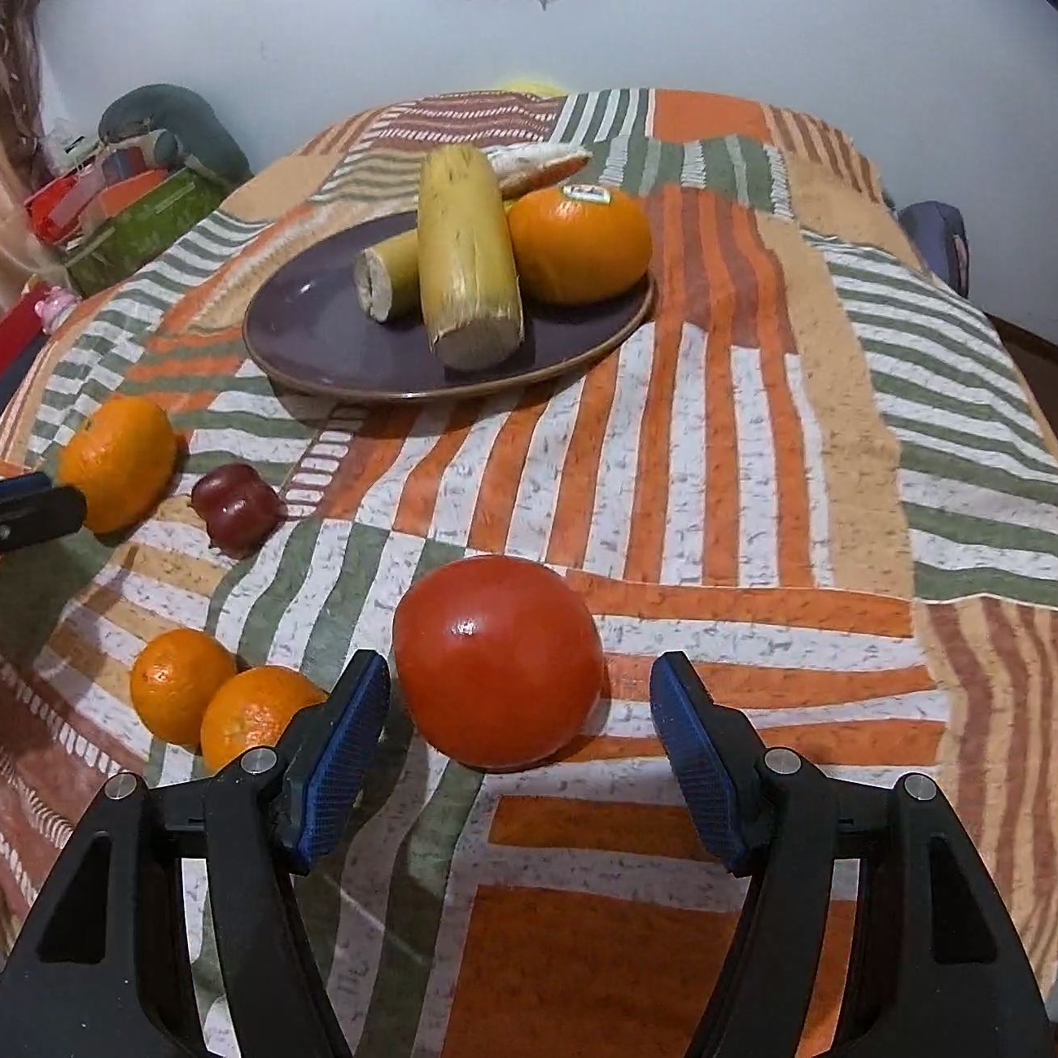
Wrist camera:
If the purple plate near (304, 359) were picked up and set down at the red tomato near (500, 660), it would have traveled across the image to the right.
Horizontal move in the image needed to bring the purple plate near (304, 359) to the stickered orange near (581, 245): right.
Compared with the red tomato near (500, 660), the stickered orange near (581, 245) is, in distance from the camera, farther.
the depth move for the purple plate near (304, 359) to reach the red tomato near (500, 660), relative to the camera, is closer
Looking at the image, the red tomato near (500, 660) is positioned relative to the stickered orange near (581, 245) in this vertical direction: down.
